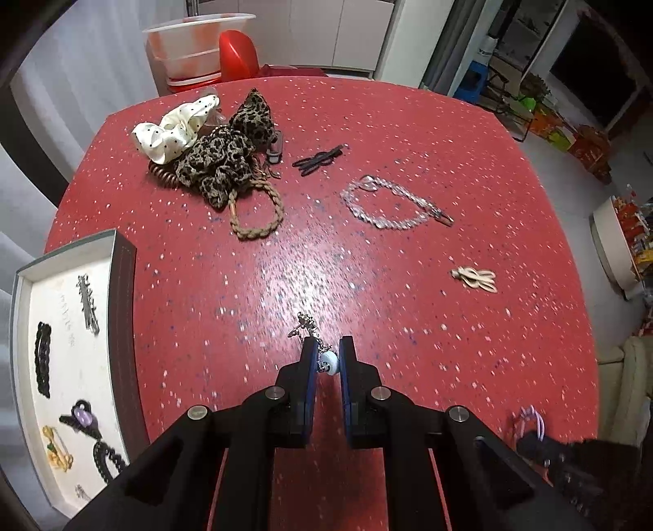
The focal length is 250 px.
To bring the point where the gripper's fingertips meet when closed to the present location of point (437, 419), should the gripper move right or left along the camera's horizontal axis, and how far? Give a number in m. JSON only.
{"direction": "right", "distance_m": 0.036}

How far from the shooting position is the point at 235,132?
20.6cm

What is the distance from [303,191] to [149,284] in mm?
162

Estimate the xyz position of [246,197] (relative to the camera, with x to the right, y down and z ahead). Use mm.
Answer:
(-75, -74, 214)

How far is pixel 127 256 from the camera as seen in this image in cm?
16.6

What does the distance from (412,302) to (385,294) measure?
0.077 feet

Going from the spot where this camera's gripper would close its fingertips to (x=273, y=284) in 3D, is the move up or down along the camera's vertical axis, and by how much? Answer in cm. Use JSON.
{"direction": "up", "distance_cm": 3.0}

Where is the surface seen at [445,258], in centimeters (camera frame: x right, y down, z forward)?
(10.9, -2.0, 21.8)

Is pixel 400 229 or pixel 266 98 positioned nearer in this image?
pixel 400 229

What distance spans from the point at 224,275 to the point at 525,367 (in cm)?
30.2

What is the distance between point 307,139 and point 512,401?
35.1 centimetres

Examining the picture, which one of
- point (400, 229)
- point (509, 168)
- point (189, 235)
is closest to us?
point (189, 235)

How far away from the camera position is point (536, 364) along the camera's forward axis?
194 mm

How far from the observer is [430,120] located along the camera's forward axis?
30.3 centimetres

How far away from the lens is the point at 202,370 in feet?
0.528

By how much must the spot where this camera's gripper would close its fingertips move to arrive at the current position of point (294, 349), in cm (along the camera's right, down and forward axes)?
(-2.4, 1.6, 4.6)

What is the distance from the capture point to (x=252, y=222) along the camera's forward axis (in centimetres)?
20.6

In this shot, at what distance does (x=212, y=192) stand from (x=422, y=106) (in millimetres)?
345

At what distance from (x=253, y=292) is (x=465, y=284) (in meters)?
0.187

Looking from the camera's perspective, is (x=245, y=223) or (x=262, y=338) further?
(x=245, y=223)

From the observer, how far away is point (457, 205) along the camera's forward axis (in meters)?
0.245

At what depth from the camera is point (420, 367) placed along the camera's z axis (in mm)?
182

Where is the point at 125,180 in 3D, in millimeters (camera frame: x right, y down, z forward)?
(-240, -117, 208)

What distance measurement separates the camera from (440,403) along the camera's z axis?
17.3cm

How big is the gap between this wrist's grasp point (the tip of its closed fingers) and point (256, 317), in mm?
73

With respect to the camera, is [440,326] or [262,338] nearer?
[262,338]

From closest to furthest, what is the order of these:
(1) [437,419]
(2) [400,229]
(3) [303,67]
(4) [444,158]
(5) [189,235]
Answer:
(1) [437,419], (5) [189,235], (2) [400,229], (4) [444,158], (3) [303,67]
